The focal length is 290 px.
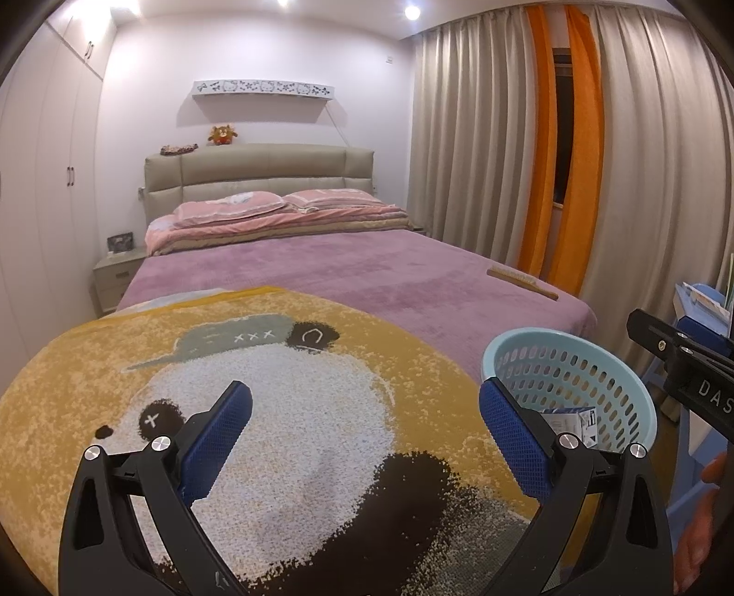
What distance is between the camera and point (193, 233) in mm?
1279

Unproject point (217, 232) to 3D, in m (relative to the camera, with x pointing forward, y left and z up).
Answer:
(1.345, 0.800, 0.355)

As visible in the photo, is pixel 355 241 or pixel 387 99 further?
pixel 387 99

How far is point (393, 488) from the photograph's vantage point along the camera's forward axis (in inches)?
5.78

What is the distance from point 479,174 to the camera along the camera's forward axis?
76.17 inches

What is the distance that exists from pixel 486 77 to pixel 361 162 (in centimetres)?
134.1

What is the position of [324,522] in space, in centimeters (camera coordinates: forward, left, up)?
(12.3, 2.4, -12.7)

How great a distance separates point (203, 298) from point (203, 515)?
296 millimetres

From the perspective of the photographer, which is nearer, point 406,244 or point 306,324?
point 306,324

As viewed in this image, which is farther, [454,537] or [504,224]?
[504,224]

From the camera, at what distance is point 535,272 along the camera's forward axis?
5.576ft

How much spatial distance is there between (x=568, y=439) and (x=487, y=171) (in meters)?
2.20

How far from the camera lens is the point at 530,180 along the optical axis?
62.48 inches

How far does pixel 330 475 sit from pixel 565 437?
0.467 feet

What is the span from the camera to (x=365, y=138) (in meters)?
2.38

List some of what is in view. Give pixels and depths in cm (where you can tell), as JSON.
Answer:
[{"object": "yellow panda rug", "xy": [296, 414], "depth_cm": 19.9}, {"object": "nightstand", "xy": [114, 275]}]

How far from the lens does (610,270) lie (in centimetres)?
122.6

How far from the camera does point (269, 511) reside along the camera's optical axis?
0.410 ft
